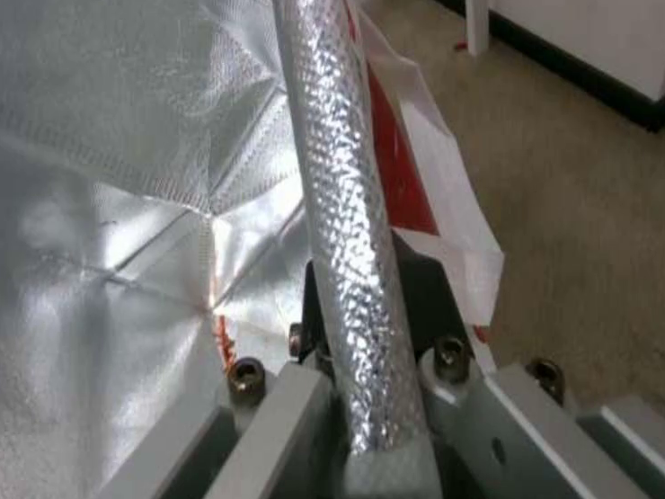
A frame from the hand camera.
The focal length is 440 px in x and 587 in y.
**So how far away from us is the spot at pixel (586,131) in this picture?
(a) 1.56 meters
(b) 2.65 meters
(c) 0.91 meters**
c

**Work out whether the spot at pixel (631,136) or the spot at pixel (485,11) is the more distant one.
(a) the spot at pixel (631,136)
(b) the spot at pixel (485,11)**
b

**Please report the distance between the lens and the spot at pixel (660,201).
(a) 0.79 meters
(b) 0.43 meters**
a

